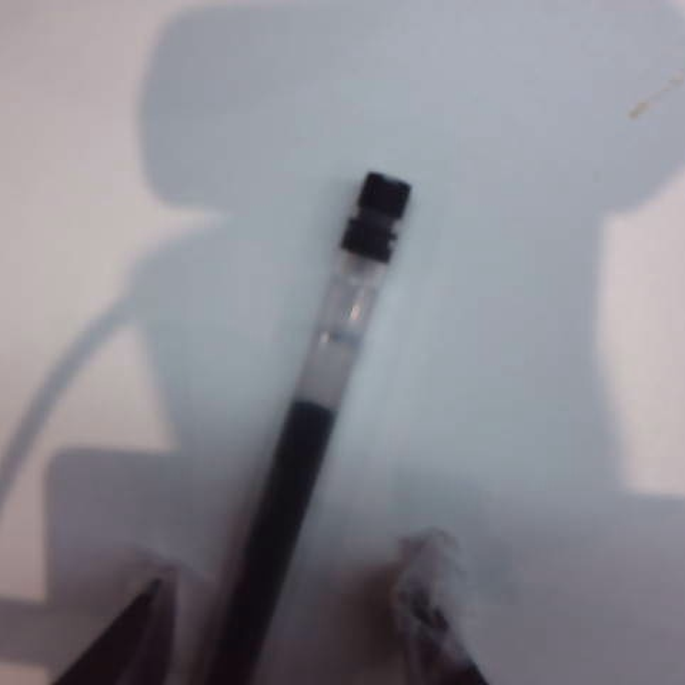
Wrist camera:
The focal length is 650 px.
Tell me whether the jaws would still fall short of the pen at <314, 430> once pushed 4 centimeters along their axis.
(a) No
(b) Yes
(a) No
